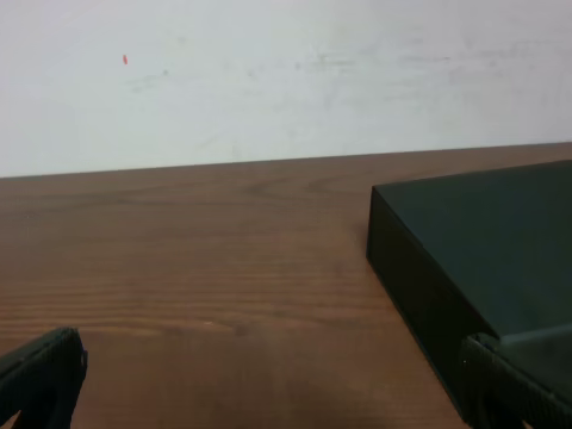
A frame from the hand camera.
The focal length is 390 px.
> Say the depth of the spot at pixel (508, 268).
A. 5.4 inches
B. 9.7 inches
B
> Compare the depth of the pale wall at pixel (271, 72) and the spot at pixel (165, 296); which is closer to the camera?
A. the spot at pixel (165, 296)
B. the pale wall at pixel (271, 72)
A
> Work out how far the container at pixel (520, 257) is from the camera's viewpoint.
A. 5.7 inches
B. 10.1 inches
B
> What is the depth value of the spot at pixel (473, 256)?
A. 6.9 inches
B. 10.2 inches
B
